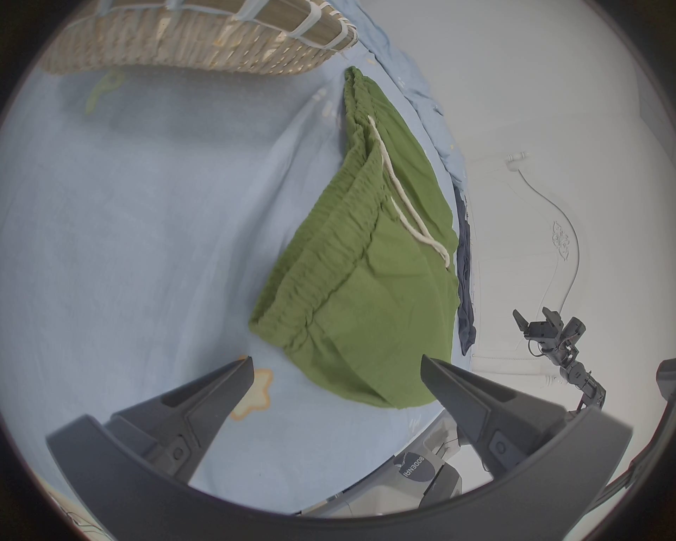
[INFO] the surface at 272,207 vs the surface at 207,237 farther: The surface at 272,207
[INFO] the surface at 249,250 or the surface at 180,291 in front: The surface at 180,291
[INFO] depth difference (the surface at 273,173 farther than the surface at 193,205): 3 centimeters
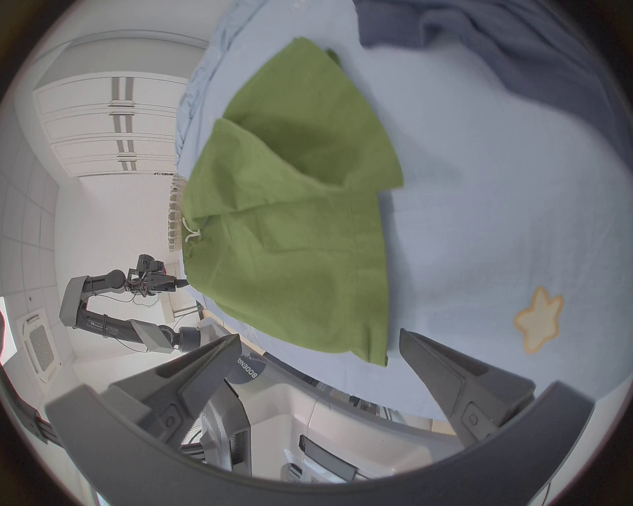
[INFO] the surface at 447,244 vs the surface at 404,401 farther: The surface at 404,401
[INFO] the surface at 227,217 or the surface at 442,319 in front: The surface at 442,319
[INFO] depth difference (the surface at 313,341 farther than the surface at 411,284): 4 centimeters
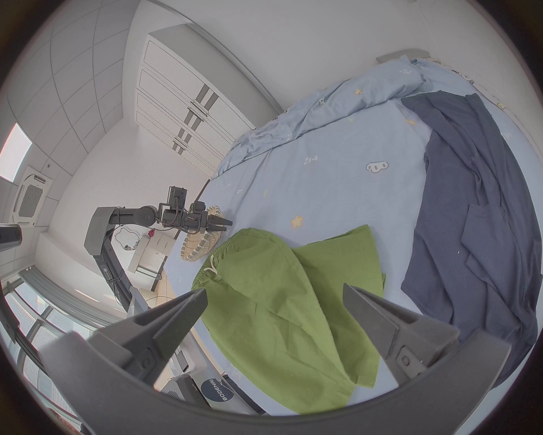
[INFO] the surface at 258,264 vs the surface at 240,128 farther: The surface at 240,128
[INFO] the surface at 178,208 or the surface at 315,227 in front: The surface at 315,227
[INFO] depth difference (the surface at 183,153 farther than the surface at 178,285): 136 centimeters
